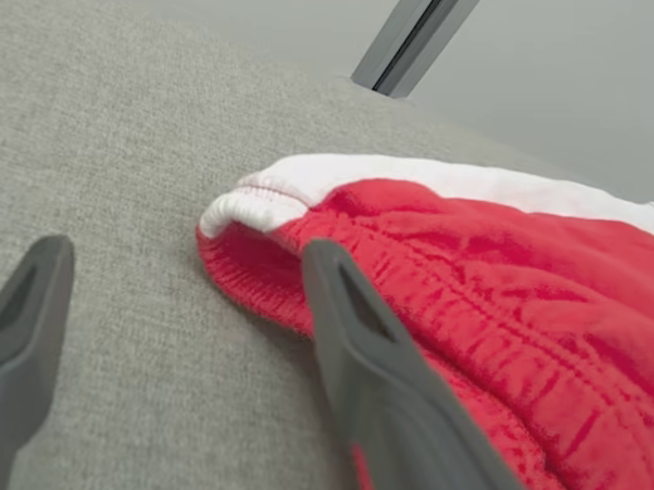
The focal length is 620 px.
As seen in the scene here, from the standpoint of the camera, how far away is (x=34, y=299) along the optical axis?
83 mm

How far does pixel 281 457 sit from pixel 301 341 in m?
0.034

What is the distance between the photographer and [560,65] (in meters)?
0.680

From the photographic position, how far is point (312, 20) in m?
0.595

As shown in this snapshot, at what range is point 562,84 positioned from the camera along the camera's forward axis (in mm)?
697

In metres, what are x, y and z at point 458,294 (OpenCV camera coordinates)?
(0.027, 0.011, 0.141)

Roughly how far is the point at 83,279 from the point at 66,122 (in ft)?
0.207

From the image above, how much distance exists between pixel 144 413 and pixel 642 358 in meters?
0.104

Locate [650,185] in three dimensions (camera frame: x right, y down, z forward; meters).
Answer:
(0.371, -0.071, 0.793)

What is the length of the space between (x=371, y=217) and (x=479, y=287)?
3.1 centimetres

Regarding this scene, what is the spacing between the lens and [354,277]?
9.5cm

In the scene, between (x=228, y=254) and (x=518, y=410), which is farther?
(x=228, y=254)

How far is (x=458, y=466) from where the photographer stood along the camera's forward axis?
0.070 m

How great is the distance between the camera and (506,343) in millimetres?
132

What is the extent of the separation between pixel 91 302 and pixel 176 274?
25 millimetres

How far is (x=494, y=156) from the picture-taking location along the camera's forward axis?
0.322 metres

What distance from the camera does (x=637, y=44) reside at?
26.47 inches

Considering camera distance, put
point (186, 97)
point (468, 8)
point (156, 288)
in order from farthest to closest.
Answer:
point (468, 8) > point (186, 97) > point (156, 288)

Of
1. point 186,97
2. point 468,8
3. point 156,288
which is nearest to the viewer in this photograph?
point 156,288

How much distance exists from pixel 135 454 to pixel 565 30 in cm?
65.2

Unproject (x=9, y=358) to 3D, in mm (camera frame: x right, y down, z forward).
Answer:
(-40, 15, 74)

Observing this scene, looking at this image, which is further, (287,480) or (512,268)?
(512,268)

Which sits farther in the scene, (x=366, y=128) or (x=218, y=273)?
(x=366, y=128)
